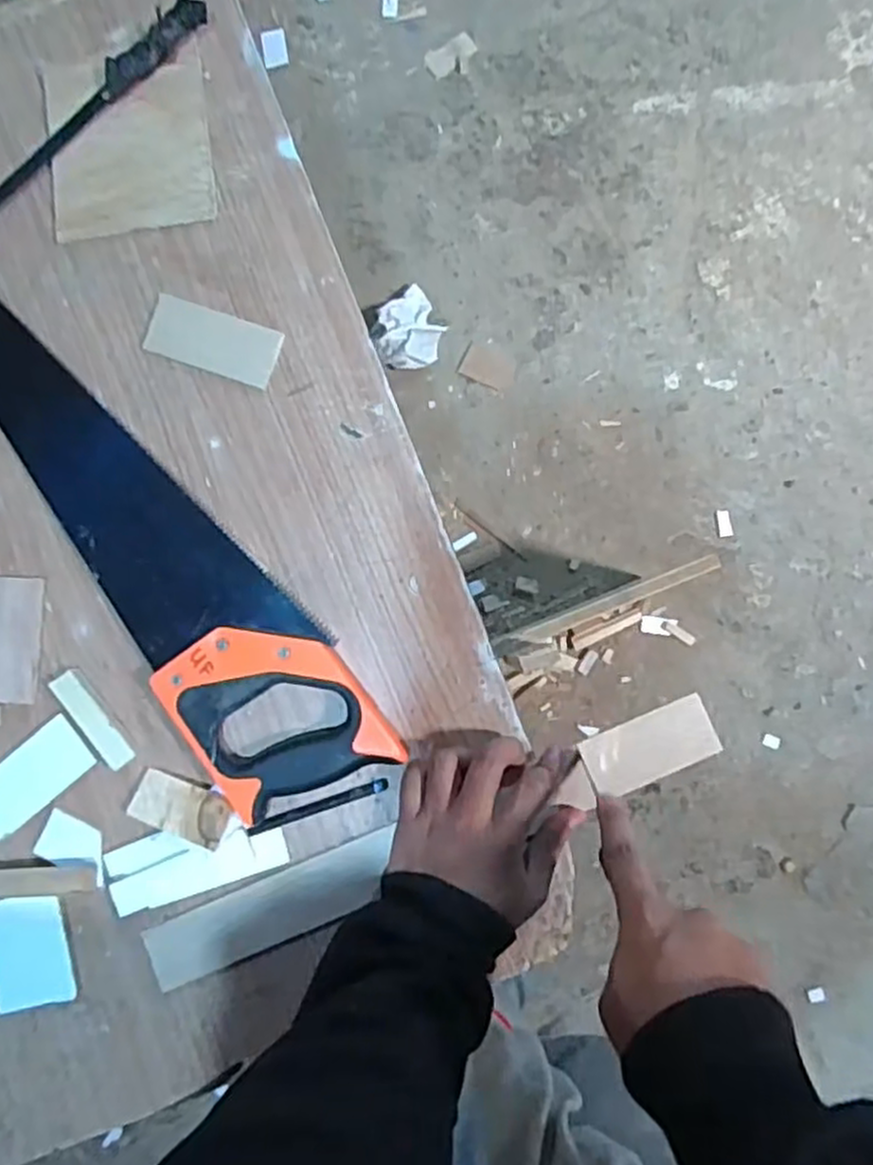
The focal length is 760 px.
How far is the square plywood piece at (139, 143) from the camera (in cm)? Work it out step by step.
Edges: (97, 57), (122, 234)
True size ≈ 13.2 cm
Size in pixels = √((122 - 97)² + (234 - 57)²) = 179 px
Distance = focal length × true size / size in pixels = 760 × 13.2 / 179 = 56.0 cm
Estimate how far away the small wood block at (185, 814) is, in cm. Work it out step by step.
Edges: (135, 791), (228, 827)
True size ≈ 6.8 cm
Size in pixels = √((228 - 135)² + (827 - 791)²) = 100 px
Distance = focal length × true size / size in pixels = 760 × 6.8 / 100 = 51.7 cm
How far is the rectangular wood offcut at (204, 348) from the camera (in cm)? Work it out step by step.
Edges: (149, 321), (277, 363)
True size ≈ 9.6 cm
Size in pixels = √((277 - 149)² + (363 - 321)²) = 135 px
Distance = focal length × true size / size in pixels = 760 × 9.6 / 135 = 54.0 cm
